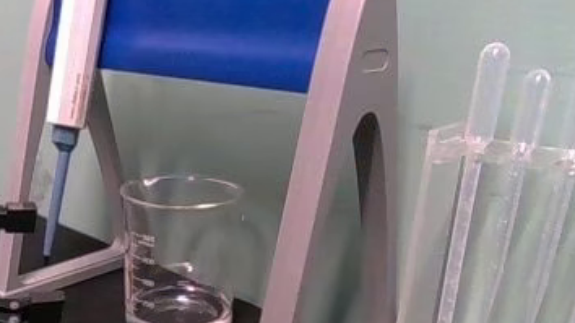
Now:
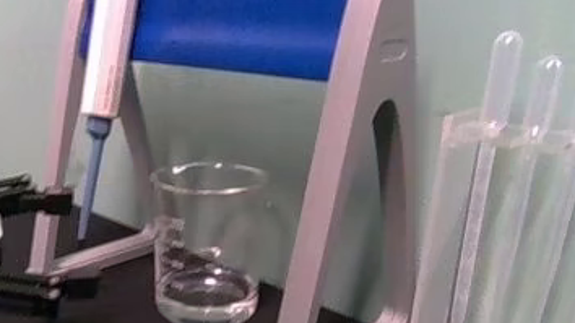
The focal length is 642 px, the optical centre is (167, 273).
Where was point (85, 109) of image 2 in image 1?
[51, 118]
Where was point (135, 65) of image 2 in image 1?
[104, 73]
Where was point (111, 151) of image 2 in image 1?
[78, 162]
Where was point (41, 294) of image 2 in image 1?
[0, 320]
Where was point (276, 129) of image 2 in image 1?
[251, 140]
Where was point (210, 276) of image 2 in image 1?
[182, 293]
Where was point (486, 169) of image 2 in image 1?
[471, 186]
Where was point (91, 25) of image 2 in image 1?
[57, 30]
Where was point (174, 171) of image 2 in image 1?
[145, 183]
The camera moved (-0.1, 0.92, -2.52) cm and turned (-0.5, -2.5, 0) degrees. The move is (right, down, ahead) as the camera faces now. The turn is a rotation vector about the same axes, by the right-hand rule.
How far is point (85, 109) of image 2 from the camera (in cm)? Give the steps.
Match in image 1: (51, 118)
Lens distortion: small
Without the rotation = (51, 118) rotated by (0.5, 2.5, 0) degrees = (80, 113)
Shift in x = 80 − 85 = -5 px, too small to triangulate
Depth ≈ 49.4 cm
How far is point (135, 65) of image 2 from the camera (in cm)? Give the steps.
Match in image 1: (104, 73)
Lens distortion: small
Without the rotation = (104, 73) rotated by (0.5, 2.5, 0) degrees = (132, 68)
Shift in x = 132 − 135 = -3 px, too small to triangulate
Depth ≈ 66.9 cm
